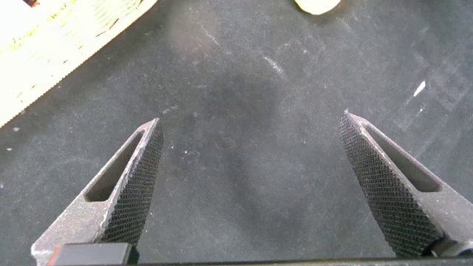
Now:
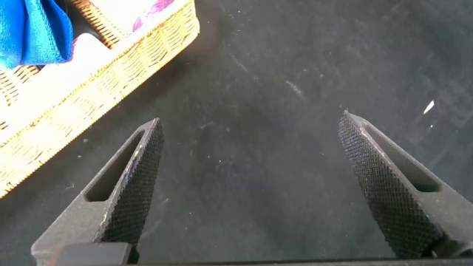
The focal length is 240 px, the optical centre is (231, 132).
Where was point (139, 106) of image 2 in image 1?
[86, 86]
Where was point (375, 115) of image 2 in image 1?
[363, 97]
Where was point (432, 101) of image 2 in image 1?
[423, 81]
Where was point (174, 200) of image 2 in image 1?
hidden
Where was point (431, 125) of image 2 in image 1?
[421, 109]
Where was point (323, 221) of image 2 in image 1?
[302, 217]
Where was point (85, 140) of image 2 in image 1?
[16, 129]
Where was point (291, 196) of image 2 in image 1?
[268, 191]
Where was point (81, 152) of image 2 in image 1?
[11, 144]
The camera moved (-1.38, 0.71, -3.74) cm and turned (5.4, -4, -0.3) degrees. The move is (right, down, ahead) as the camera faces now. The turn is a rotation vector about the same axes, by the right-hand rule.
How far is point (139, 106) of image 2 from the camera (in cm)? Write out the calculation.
Match in image 1: (86, 86)
Lens distortion: small
Corrected for the turn = (86, 86) rotated by (-5.4, 4, 0.3) degrees = (110, 110)
Disparity in x = 110 − 139 = -29 px
Pixels from centre = 110 − 231 = -121 px
Depth = (focal length × move right − pixels from centre × move ahead) / disparity = (240 × (-1.38) − (-121) × (-3.74)) / (-29) = (-331.2 − 452.54) / (-29) = -783.74 / (-29) = 27.0 cm
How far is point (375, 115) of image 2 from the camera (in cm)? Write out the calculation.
Match in image 1: (363, 97)
Lens distortion: small
Corrected for the turn = (363, 97) rotated by (-5.4, 4, 0.3) degrees = (384, 120)
Disparity in x = 384 − 375 = 9 px, too small to triangulate
Estimated depth ≈ 27.5 cm
